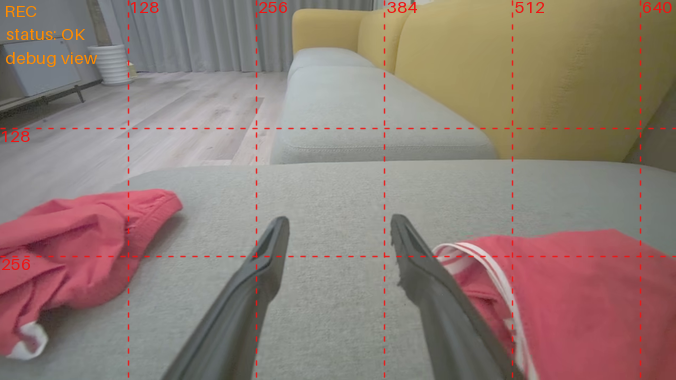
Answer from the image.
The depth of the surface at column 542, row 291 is 17 centimeters.
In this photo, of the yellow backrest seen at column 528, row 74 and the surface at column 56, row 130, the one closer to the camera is the yellow backrest seen at column 528, row 74.
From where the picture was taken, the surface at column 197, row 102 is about 207 centimeters away.
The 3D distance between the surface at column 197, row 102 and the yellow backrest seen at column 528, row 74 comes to 223 centimeters.
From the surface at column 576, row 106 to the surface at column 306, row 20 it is 252 centimeters.
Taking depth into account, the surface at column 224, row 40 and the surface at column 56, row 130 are 226 centimeters apart.
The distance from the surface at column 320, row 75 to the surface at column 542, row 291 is 117 centimeters.
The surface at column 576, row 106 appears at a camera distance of 53 centimeters.
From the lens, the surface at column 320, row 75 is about 114 centimeters away.
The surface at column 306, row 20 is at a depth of 239 centimeters.
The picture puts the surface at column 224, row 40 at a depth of 312 centimeters.
